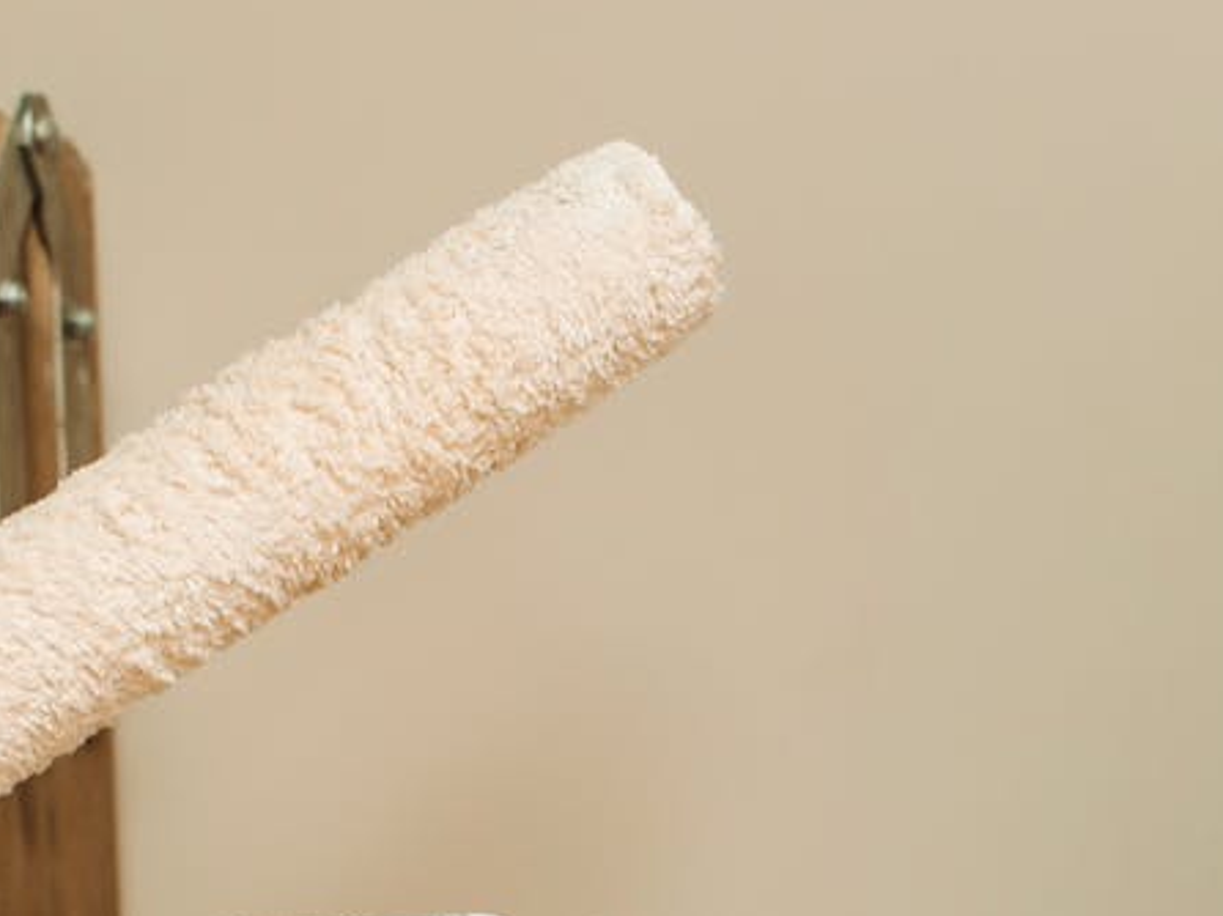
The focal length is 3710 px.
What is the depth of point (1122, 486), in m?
1.108
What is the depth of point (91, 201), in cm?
115.9
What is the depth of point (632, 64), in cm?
112.5
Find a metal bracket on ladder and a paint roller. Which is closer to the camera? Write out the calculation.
Metal bracket on ladder: at (37, 314), depth ≈ 110.4 cm
Paint roller: at (256, 552), depth ≈ 84.5 cm
Comparison: 84.5 < 110.4
Closer: paint roller
